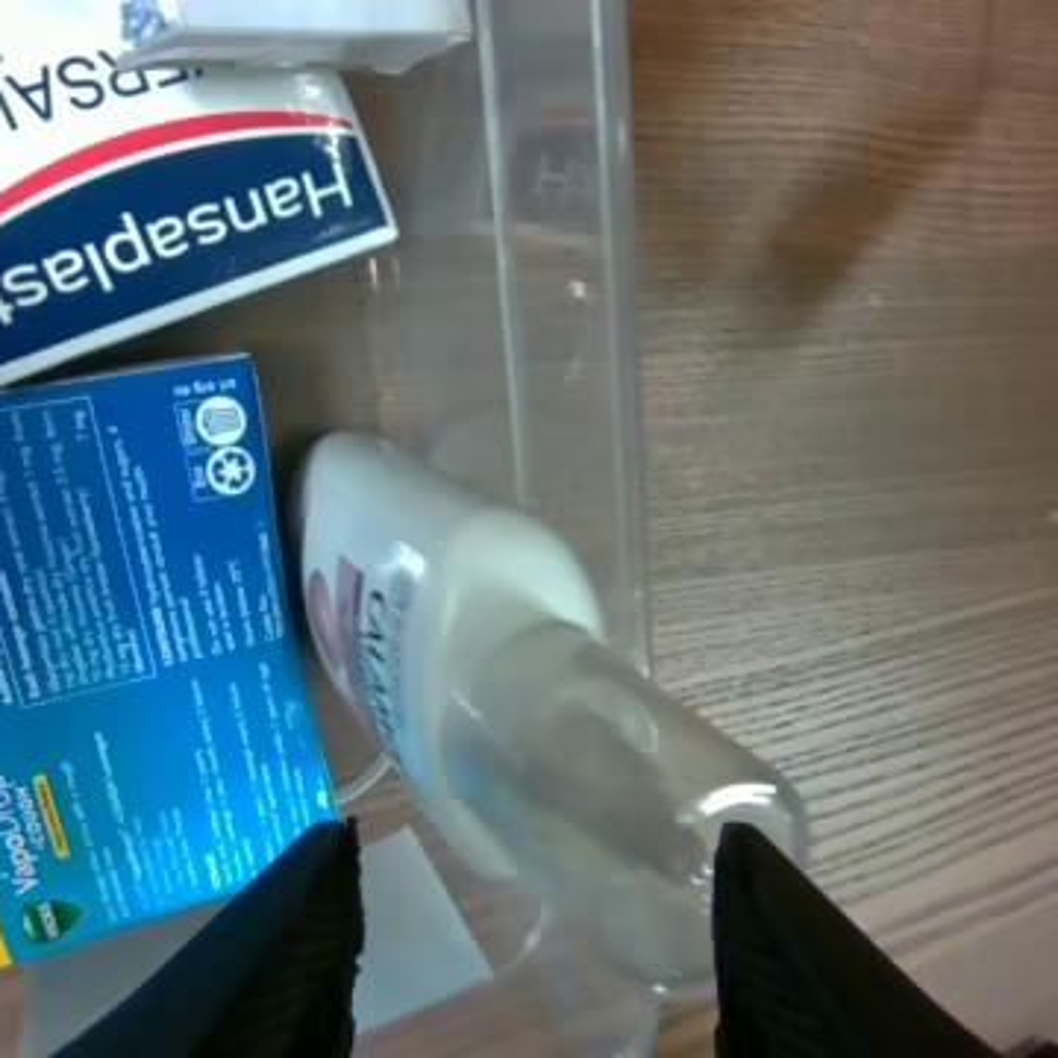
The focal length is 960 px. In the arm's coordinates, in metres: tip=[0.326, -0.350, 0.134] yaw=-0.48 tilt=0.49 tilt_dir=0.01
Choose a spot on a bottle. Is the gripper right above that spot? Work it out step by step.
Bottle: at (433, 589)
Going straight down, the gripper lands at: (377, 673)
Error right in the image ≈ 0.007 m
Error up in the image ≈ 0.015 m
Image right, in the arm's axes = (cos(yaw), sin(yaw)) = (cos(-0.48), sin(-0.48)) = (0.887, -0.462)
Image up, in the arm's axes = (-sin(yaw), cos(yaw)) = (0.462, 0.887)
Move = error right · image right + error up · image up = 0.007 · (0.887, -0.462) + 0.015 · (0.462, 0.887) = (0.013, 0.010) m
Goal = tip + move = (0.326, -0.350) + (0.013, 0.010) = (0.339, -0.340) m
Length of the move = √(0.013² + 0.010²) = 0.016 m
Lined up (within 0.02 m)? 0.016 < 0.02, so yes
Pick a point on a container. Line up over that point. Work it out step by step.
Container: at (445, 342)
Going straight down, the gripper lands at: (377, 673)
Error right in the image ≈ 0.041 m
Error up in the image ≈ 0.046 m
Image right, in the arm's axes = (cos(yaw), sin(yaw)) = (cos(-0.48), sin(-0.48)) = (0.887, -0.462)
Image up, in the arm's axes = (-sin(yaw), cos(yaw)) = (0.462, 0.887)
Move = error right · image right + error up · image up = 0.041 · (0.887, -0.462) + 0.046 · (0.462, 0.887) = (0.058, 0.022) m
Goal = tip + move = (0.326, -0.350) + (0.058, 0.022) = (0.384, -0.328) m
Length of the move = √(0.058² + 0.022²) = 0.062 m
Already lined up (within 0.02 m)? 0.062 ≥ 0.02, so no
